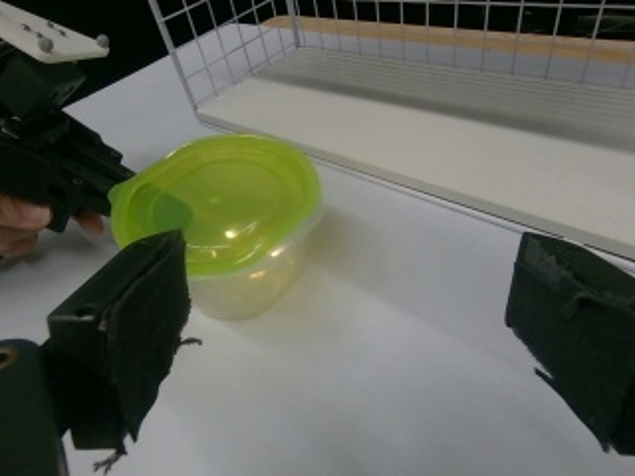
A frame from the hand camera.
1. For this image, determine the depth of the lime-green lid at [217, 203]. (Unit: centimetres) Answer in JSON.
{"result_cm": 23.1}
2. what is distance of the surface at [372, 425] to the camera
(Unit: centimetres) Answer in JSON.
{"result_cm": 18.5}
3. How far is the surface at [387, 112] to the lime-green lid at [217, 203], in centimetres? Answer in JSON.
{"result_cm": 17.9}
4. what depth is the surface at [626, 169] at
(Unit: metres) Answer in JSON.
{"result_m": 0.252}
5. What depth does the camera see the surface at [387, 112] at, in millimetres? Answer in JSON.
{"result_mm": 346}
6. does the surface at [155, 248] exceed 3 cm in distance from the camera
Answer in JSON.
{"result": true}
